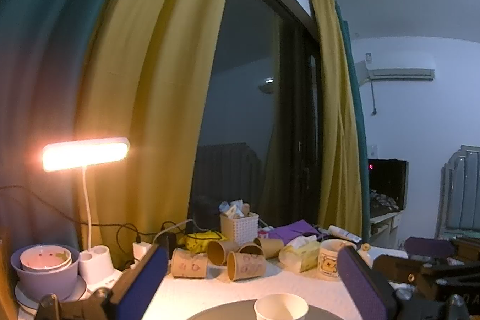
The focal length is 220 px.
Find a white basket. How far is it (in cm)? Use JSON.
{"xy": [241, 230], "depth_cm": 67.6}
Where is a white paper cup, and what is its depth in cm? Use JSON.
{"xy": [280, 313], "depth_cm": 29.0}
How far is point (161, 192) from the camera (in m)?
0.54
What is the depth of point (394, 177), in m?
1.71
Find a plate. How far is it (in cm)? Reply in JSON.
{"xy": [79, 288], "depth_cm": 29.8}
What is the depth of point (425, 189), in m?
1.71
